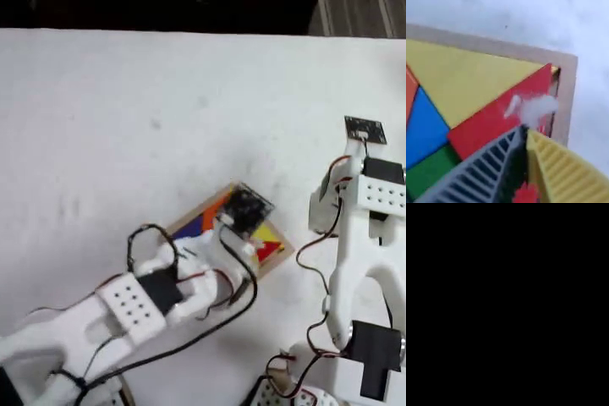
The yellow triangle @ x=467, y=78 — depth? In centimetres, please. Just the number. 19.0
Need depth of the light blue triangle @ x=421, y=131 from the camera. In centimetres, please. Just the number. 18.2
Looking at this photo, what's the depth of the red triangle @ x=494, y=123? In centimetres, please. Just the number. 18.3
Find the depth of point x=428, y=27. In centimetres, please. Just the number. 19.9
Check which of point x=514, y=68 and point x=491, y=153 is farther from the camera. point x=514, y=68
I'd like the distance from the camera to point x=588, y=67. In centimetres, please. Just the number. 20.2
